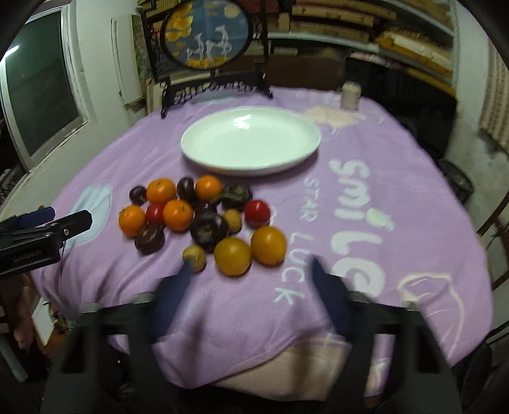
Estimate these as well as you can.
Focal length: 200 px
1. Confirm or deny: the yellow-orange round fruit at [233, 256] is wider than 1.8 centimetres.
Yep
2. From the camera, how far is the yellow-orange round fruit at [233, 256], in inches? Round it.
7
